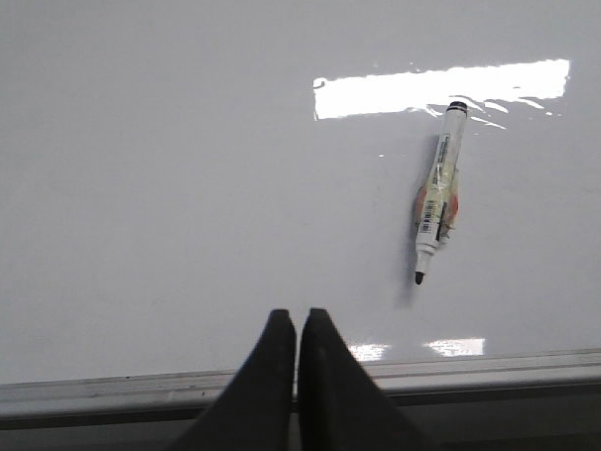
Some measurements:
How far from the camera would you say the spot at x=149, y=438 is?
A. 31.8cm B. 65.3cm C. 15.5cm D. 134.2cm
A

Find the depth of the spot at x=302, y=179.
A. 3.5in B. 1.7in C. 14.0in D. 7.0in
C

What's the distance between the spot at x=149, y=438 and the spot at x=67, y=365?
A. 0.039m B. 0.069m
B

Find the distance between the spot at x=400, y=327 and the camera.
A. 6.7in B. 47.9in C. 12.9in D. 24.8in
C

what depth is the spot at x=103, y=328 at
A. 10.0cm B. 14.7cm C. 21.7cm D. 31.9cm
D

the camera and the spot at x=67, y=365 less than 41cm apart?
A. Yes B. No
A

